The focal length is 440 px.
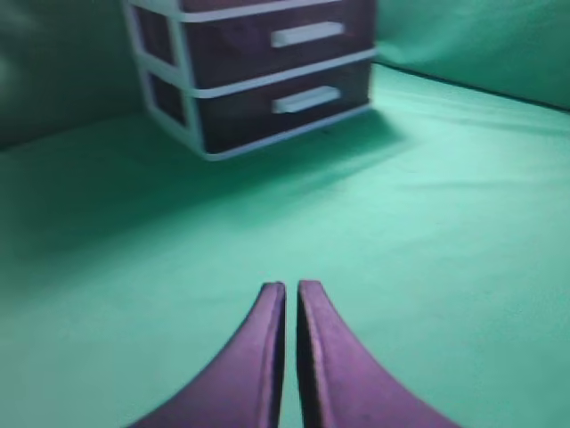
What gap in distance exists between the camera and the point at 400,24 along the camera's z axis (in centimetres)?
93.4

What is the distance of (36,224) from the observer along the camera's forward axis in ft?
1.646

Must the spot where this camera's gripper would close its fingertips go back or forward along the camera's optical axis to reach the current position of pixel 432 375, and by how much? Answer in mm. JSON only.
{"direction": "forward", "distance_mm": 213}

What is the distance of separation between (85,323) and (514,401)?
34.4 centimetres

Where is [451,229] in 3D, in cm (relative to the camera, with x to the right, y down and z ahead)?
(18.3, 3.3, 48.6)

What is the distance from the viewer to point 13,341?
0.365 meters

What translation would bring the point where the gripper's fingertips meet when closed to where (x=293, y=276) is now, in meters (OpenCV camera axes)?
(0.006, 0.044, 0.305)

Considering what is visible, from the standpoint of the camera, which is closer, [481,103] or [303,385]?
[303,385]

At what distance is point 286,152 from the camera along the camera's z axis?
25.49 inches

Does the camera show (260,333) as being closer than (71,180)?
Yes

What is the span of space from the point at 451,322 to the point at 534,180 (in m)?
0.293

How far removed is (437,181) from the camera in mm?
571

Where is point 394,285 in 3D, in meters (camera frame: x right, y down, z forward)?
(0.103, 0.081, 0.414)

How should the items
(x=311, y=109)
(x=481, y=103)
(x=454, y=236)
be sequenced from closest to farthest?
(x=454, y=236)
(x=311, y=109)
(x=481, y=103)

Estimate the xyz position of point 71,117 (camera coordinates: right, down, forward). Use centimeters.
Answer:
(-34.5, -13.2, 71.4)

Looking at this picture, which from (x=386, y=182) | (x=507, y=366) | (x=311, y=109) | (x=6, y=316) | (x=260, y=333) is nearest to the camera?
(x=260, y=333)

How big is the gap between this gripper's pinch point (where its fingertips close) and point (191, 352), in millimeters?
263

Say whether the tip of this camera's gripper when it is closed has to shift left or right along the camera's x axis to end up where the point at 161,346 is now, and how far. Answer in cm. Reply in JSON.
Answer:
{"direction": "left", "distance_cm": 10.3}

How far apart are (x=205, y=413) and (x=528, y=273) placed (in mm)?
440

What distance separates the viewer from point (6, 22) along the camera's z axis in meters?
0.607

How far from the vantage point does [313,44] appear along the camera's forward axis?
64.8 centimetres

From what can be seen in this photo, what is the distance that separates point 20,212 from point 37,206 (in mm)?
19

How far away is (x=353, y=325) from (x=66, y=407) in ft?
0.742

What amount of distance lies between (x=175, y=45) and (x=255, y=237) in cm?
28.0

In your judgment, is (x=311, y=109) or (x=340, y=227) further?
(x=311, y=109)

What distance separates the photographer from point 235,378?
73 mm

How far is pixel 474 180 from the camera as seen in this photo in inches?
22.50
